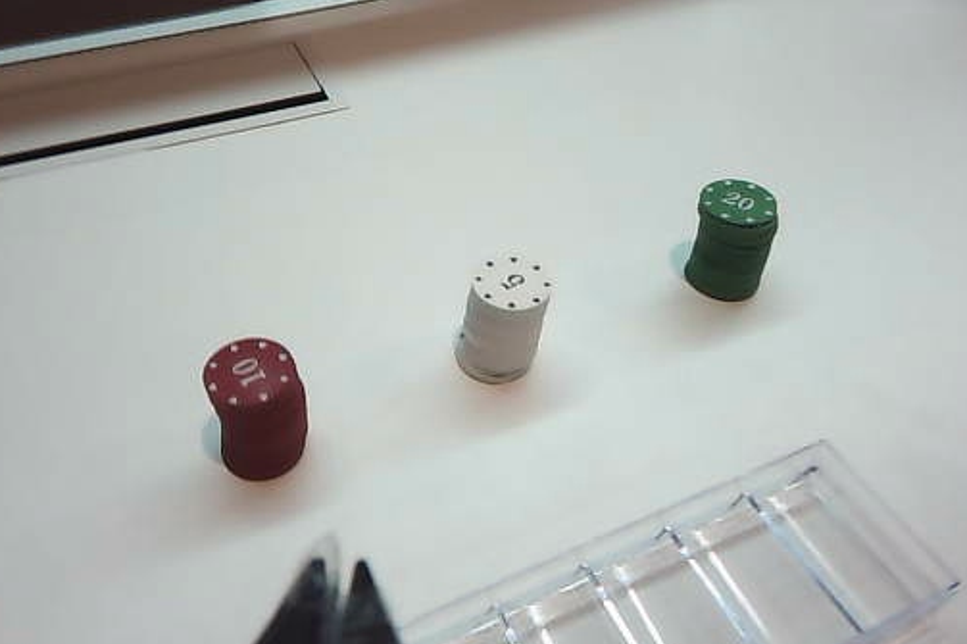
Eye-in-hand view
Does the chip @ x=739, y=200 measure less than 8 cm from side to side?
yes
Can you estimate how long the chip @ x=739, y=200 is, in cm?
about 6.4 cm
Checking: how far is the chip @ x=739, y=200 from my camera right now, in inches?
about 17.9 in
